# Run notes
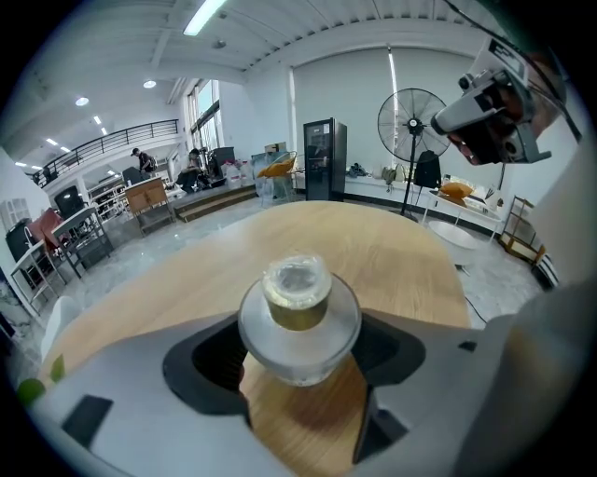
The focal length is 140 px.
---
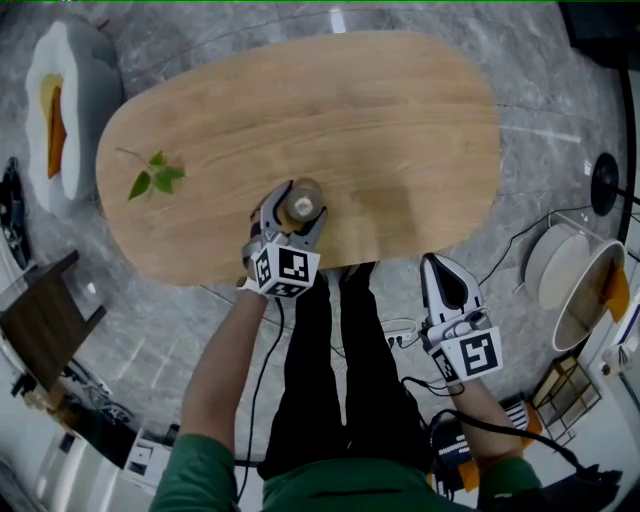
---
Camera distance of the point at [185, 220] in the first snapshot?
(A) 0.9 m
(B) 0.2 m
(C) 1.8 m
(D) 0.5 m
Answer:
(C)
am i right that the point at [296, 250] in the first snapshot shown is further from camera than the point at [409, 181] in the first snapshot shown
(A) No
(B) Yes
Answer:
(A)
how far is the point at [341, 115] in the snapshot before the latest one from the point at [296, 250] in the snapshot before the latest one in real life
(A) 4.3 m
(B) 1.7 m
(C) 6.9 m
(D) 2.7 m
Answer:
(D)
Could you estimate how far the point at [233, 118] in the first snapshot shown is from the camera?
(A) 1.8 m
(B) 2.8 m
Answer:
(B)
